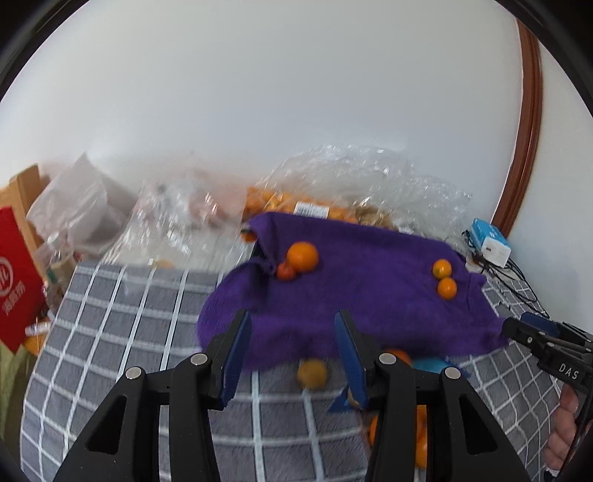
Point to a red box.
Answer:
(15,282)

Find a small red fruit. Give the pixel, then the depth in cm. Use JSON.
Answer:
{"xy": [285, 271], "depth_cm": 25.9}

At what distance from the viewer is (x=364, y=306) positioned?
0.816 feet

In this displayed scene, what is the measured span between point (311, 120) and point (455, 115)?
1.176ft

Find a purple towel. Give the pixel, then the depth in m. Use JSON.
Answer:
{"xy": [352, 297], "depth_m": 0.260}

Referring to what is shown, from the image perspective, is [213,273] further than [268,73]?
No

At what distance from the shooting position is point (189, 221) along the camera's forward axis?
28.6cm

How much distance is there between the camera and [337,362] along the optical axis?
0.19m

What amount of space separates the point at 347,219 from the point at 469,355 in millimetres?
287

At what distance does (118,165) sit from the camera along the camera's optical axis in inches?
15.36

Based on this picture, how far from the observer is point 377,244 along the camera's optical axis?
0.35 m

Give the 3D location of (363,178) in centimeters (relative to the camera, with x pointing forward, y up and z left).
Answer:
(40.6, 15.1, -13.6)

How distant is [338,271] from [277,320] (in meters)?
0.14

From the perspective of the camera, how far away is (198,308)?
219mm

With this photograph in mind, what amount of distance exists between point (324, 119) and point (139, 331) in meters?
0.45

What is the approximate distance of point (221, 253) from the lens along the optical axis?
275 mm

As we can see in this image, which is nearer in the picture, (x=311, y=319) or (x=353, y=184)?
(x=311, y=319)

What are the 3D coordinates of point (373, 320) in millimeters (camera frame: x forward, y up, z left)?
(233, -70, -89)

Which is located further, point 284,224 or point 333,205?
point 333,205

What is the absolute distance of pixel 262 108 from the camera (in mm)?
365
